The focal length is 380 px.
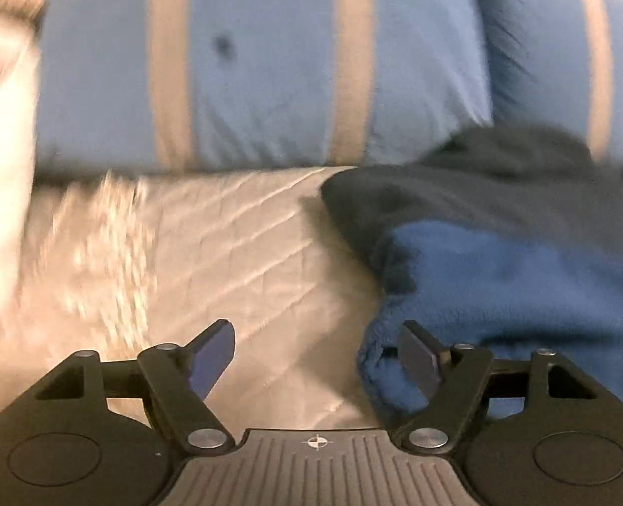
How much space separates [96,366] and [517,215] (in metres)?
0.309

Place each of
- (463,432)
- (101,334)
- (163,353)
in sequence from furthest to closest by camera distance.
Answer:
(101,334)
(163,353)
(463,432)

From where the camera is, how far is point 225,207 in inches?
14.31

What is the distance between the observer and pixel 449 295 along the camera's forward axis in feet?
0.687

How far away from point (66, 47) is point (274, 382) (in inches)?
14.89

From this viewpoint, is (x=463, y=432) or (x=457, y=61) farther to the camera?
(x=457, y=61)

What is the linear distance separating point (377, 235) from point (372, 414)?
131 millimetres

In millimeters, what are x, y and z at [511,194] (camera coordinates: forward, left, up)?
(303, -183, 53)

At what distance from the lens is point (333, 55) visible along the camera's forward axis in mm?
338

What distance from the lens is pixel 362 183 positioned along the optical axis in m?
0.312

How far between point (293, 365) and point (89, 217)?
26.0 centimetres

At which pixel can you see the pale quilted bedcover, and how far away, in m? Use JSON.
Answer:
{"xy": [220, 249], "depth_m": 0.318}

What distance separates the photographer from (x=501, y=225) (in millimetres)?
267

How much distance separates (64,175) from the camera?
35.3 centimetres

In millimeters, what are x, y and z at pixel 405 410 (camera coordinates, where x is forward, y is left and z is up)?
(180, -49, -84)

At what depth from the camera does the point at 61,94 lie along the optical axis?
0.965ft

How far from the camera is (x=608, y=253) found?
250 mm

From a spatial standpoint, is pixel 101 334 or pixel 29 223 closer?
pixel 101 334
